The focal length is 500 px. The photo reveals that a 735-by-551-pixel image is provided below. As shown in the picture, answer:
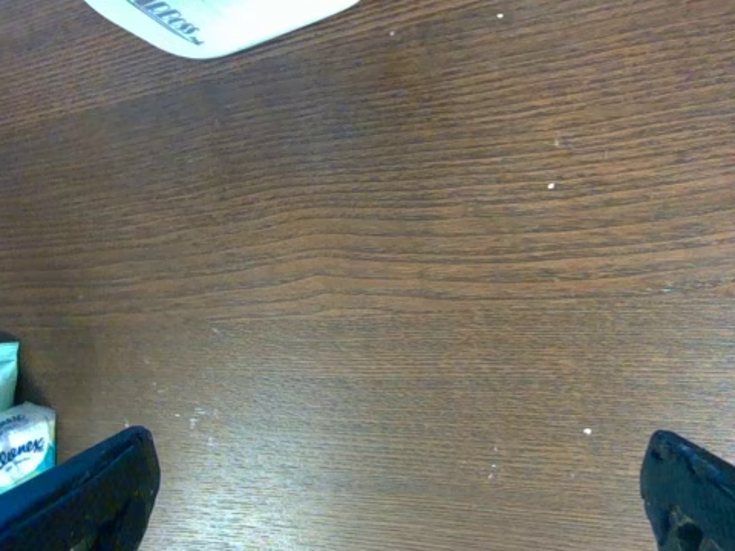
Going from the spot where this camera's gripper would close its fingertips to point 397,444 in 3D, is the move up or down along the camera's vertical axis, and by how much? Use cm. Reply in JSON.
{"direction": "down", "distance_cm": 3.5}

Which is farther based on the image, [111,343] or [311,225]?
[111,343]

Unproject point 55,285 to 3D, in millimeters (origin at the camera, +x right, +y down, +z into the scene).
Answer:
(-164, 5, 270)

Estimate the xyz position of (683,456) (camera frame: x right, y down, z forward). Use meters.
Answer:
(0.052, 0.030, 0.079)

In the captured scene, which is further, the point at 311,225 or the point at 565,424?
the point at 311,225

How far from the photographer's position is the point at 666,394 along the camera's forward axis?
0.532ft

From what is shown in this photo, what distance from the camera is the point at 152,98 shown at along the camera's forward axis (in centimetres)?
22.8

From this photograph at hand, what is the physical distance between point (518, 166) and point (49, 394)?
277 mm

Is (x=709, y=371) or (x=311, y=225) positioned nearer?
(x=709, y=371)

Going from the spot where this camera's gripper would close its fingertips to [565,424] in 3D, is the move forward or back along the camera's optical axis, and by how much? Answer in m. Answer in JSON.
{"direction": "forward", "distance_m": 0.082}

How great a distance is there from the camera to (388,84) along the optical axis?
184 mm

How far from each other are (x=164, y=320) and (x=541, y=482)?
183 millimetres

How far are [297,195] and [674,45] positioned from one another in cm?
14.2

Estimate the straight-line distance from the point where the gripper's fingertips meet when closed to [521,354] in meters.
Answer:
0.10

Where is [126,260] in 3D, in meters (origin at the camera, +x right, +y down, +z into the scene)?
(-0.117, -0.007, 0.248)

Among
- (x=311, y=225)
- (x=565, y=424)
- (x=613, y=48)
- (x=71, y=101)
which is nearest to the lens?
(x=613, y=48)

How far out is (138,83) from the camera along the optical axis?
23.0 centimetres

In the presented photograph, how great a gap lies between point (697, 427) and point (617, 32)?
5.22 inches

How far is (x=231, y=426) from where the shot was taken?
238mm

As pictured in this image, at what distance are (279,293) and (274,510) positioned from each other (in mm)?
105

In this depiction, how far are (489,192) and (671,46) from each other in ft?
0.23

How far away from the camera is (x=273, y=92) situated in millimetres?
203

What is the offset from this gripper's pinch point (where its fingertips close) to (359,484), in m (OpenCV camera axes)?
(-0.009, 0.056, 0.121)

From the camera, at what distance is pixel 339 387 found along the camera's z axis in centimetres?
21.2

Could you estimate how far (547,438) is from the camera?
7.10 inches

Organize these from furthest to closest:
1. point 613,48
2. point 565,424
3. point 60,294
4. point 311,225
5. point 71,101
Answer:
point 60,294 → point 71,101 → point 311,225 → point 565,424 → point 613,48

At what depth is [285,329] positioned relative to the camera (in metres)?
0.22
